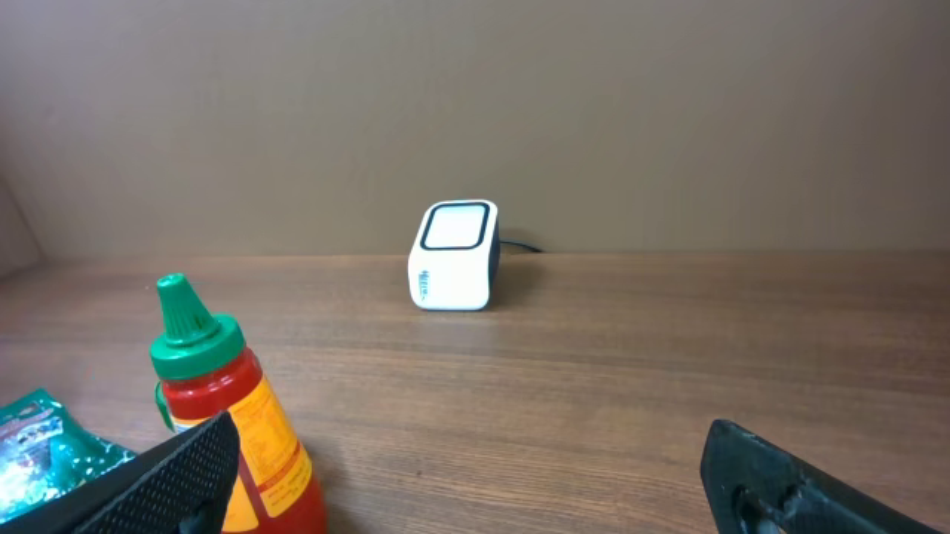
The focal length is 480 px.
If paint floods the photo upward from the bottom, does the bottle at (213, 380) stay clear of it longer than the white cube scanner?
Answer:
no
To move the bottle at (213, 380) to the centre of the picture, should it be slid left or right?
Answer:
right
Panning a tight window horizontally from the white cube scanner toward the bottle at (213, 380): is that a pan to the left or right?
Answer:
left
If the only one of the white cube scanner and the bottle at (213, 380) left unmoved is the one nearest the lens, is the white cube scanner left unmoved?
Answer:
no
With one ping from a sonar on the camera, would it pick up the echo off the white cube scanner before the one off the bottle at (213, 380)?
Answer:
no
